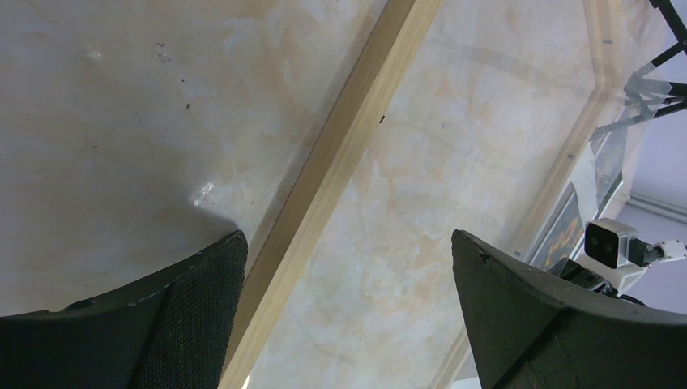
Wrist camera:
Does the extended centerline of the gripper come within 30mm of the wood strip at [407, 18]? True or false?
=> False.
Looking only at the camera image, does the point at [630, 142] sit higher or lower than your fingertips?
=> Higher.
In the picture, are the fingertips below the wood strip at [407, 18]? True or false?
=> True.
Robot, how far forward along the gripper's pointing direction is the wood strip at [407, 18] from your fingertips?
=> 0.077m.
